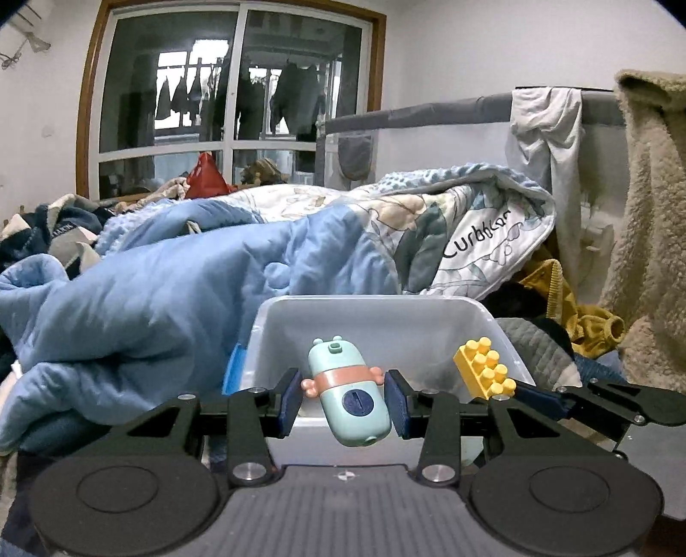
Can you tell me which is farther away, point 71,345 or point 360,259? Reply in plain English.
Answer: Farther: point 360,259
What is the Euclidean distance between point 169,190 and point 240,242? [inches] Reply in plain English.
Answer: They're about 48.0in apart.
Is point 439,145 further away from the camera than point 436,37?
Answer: no
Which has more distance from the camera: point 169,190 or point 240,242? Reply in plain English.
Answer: The farther one is point 169,190.
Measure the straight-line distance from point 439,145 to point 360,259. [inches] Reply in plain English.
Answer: Somewhere around 21.8in.
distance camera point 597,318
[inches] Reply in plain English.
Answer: That's 14.8in.
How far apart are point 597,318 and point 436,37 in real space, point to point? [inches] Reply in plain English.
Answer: About 80.0in apart.
